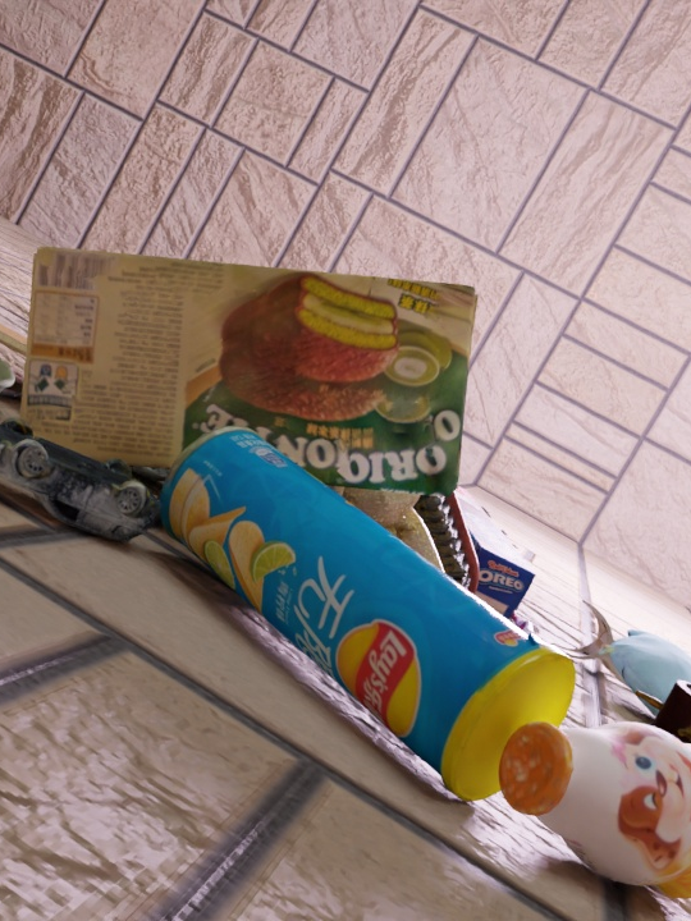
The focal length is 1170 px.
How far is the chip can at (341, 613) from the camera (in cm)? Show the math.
Edge pixels: (197, 440), (515, 731)
True span across the line of sight ≈ 19.5 cm
Span in pixels = √((515 - 197)² + (731 - 440)²) = 431 px
Depth = focal length × true span / span in pixels = 1170 × 19.5 / 431 = 52.9 cm
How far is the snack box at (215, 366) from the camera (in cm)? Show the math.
Edge pixels: (27, 349), (466, 392)
True span across the line of sight ≈ 24.3 cm
Span in pixels = √((466 - 27)² + (392 - 349)²) = 441 px
Depth = focal length × true span / span in pixels = 1170 × 24.3 / 441 = 64.5 cm
